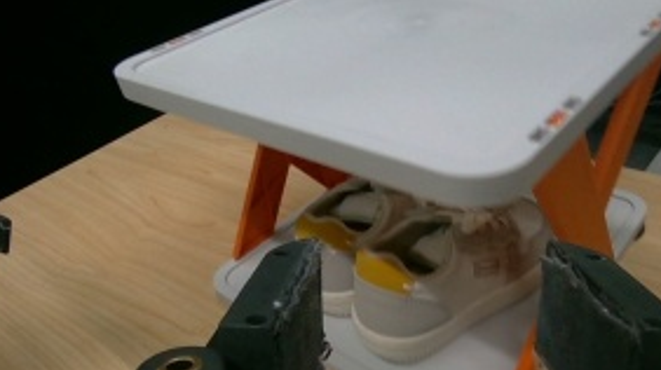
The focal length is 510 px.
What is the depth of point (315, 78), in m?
0.239
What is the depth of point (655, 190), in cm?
42.1
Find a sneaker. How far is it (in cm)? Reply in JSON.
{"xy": [451, 268], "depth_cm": 28.2}
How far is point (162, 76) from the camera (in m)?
0.261
